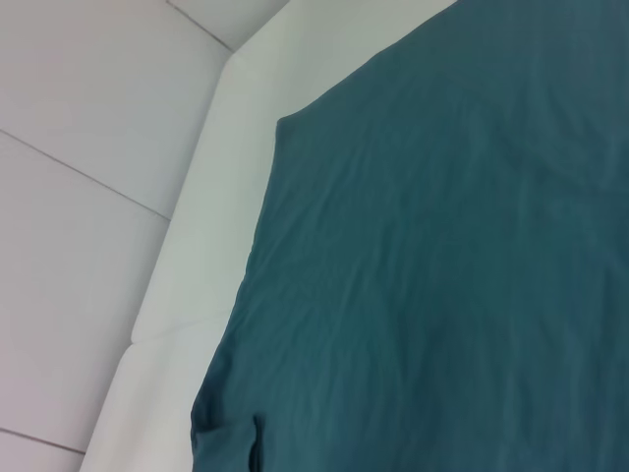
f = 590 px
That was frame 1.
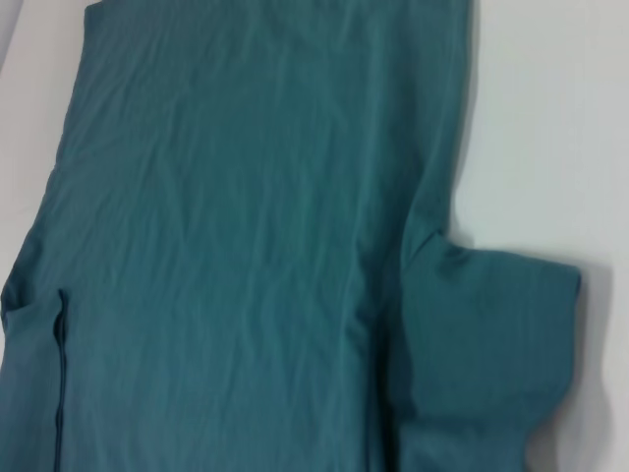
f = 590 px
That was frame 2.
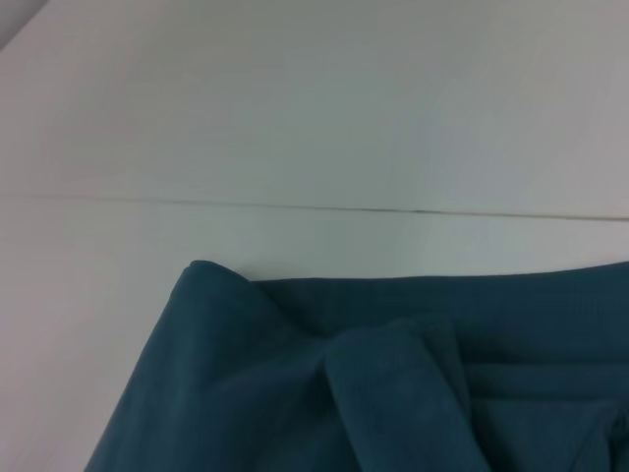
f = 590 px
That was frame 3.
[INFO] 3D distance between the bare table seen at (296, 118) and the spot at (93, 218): 16.3 centimeters
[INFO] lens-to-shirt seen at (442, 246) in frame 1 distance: 44.4 centimeters
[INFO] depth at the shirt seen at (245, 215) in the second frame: 41.9 centimeters
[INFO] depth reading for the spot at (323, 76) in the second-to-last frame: 41.9 centimeters
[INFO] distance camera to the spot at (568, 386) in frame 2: 24.2 centimeters
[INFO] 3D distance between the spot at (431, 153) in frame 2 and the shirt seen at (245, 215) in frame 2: 15.2 centimeters
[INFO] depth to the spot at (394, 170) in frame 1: 54.2 centimeters
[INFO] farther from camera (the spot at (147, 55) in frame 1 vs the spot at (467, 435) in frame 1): the spot at (147, 55) in frame 1
